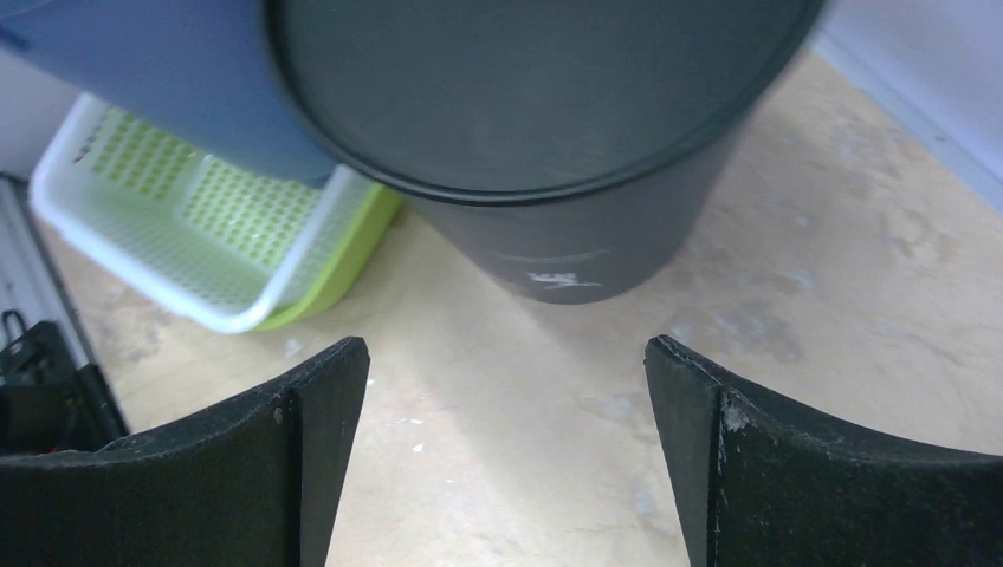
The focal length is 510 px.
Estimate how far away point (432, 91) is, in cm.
19.9
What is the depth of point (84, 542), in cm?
5.4
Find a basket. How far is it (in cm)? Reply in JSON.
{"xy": [241, 247], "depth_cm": 49.0}
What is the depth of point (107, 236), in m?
0.408
